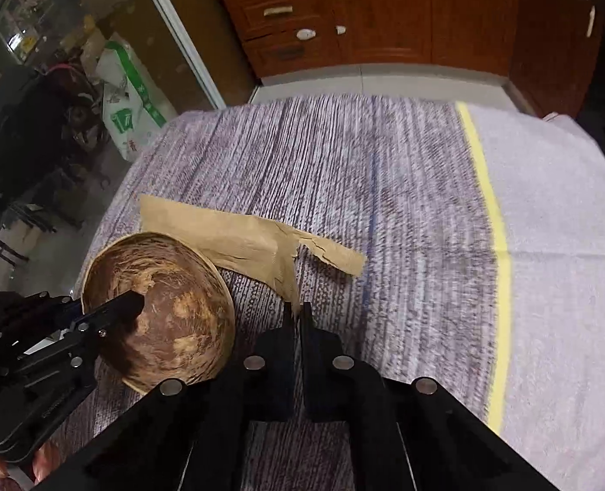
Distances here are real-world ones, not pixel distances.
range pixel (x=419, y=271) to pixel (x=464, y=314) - 3.8cm
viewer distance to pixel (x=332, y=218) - 17.1cm
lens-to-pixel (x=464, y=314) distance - 12.7cm
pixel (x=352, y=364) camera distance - 7.7cm
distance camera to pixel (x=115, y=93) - 67.1cm
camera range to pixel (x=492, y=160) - 16.5cm
